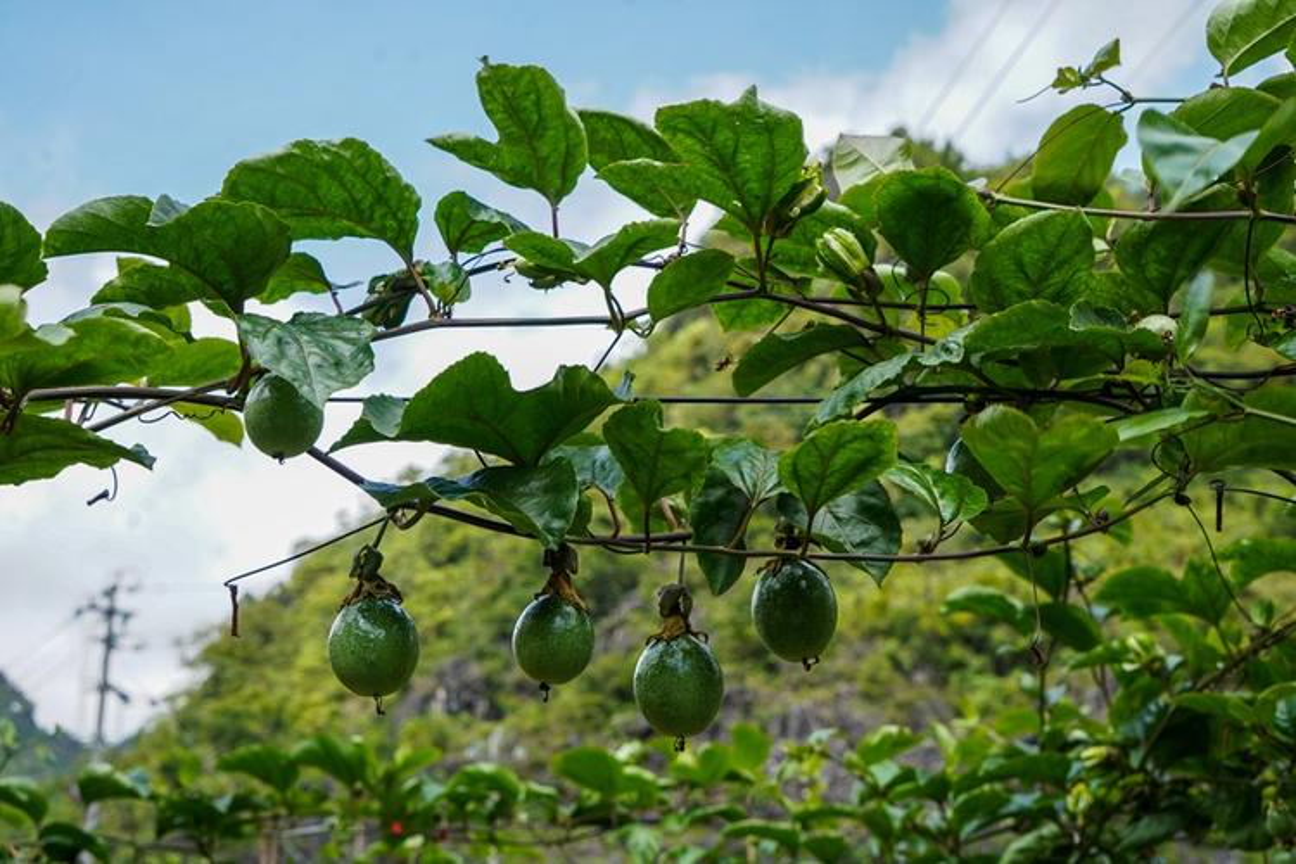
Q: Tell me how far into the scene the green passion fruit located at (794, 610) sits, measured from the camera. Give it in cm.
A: about 117.0 cm
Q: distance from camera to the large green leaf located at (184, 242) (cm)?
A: about 105.9 cm
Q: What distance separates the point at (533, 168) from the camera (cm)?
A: about 118.4 cm
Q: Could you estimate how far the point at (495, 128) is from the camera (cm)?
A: about 117.2 cm
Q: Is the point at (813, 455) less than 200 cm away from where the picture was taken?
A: yes
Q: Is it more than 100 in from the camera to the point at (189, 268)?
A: no
